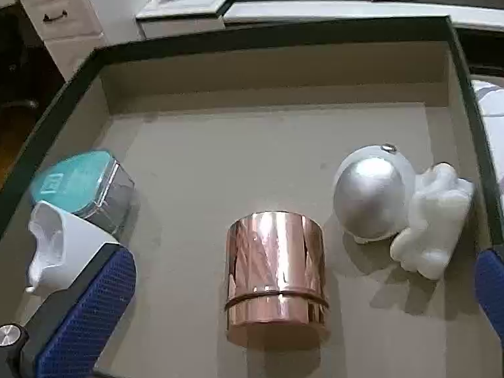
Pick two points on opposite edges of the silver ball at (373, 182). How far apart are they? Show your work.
True size ≈ 4.6 cm
Opposite edges: (364, 242), (379, 146)
Size in the image = √((379 - 364)² + (242 - 146)²) = 97 px
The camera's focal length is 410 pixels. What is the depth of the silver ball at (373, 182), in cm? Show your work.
Distance from the camera = focal length × true size / size in the image = 410 × 4.6 / 97 = 19.4 cm
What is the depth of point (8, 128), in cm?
162.3
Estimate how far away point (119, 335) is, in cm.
18.6
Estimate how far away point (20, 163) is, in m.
0.223
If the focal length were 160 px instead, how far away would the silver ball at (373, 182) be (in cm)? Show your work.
Distance from the camera = focal length × true size / size in the image = 160 × 4.6 / 97 = 7.6 cm
